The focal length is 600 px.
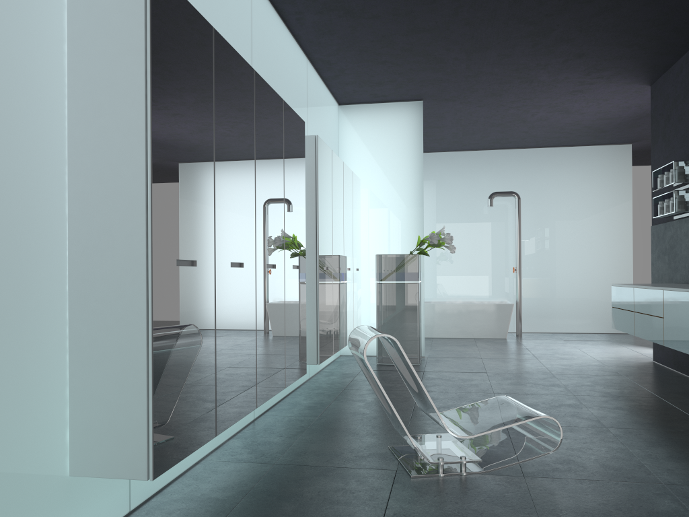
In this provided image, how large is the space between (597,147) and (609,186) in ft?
2.65

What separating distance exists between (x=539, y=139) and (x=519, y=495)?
9.43m

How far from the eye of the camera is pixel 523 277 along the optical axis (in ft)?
40.1

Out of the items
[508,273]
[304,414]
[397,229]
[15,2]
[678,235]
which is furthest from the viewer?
[508,273]

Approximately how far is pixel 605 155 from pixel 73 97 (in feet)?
37.5

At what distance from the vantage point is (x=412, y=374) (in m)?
3.69

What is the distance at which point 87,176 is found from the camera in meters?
2.59

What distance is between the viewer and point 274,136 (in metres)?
4.33

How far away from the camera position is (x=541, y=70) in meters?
7.54

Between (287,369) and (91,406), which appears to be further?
(287,369)

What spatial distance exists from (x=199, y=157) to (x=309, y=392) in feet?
12.1

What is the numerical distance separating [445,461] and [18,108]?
9.55ft

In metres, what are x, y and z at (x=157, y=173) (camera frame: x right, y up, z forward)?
(-0.81, 0.43, 2.59)

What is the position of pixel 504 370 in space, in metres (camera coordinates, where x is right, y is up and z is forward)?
(2.02, -1.25, 7.52)

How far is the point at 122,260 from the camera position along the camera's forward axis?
2.56 m

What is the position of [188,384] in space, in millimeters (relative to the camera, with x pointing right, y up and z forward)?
(-754, -546, 2876)

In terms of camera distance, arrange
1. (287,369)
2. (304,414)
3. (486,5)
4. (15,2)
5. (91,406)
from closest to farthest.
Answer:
1. (15,2)
2. (91,406)
3. (287,369)
4. (304,414)
5. (486,5)

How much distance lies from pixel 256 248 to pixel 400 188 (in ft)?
17.2

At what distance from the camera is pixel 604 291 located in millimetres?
11939

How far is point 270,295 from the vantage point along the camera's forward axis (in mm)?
4207

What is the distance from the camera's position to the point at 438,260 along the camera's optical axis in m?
12.5

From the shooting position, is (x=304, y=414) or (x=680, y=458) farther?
(x=304, y=414)

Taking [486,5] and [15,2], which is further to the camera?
[486,5]
